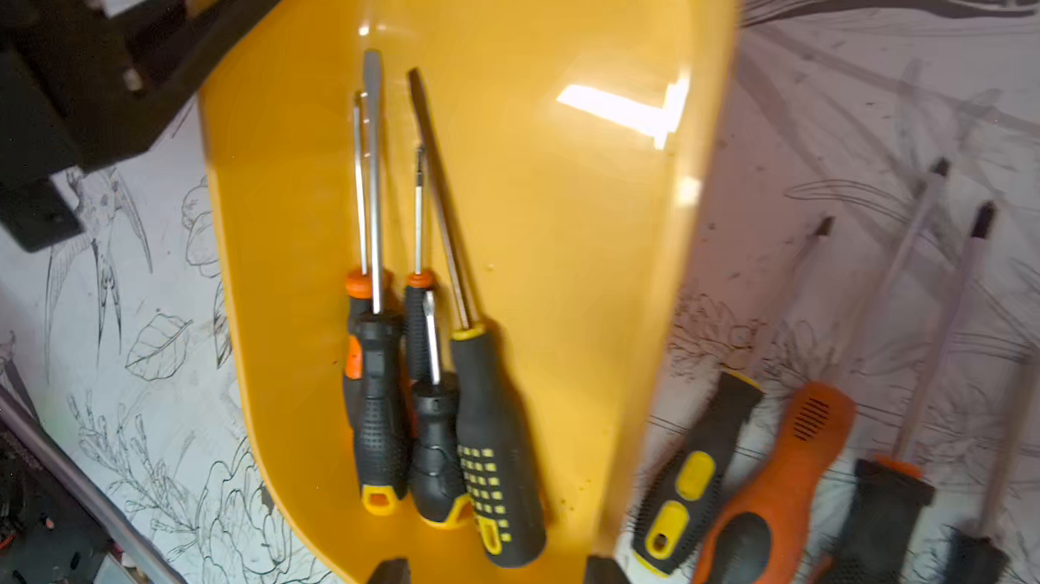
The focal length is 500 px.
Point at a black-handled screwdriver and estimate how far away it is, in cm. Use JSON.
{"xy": [380, 438], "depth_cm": 21.6}
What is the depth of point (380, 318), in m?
0.214
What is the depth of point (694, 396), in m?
0.225
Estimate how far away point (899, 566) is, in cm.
18.0
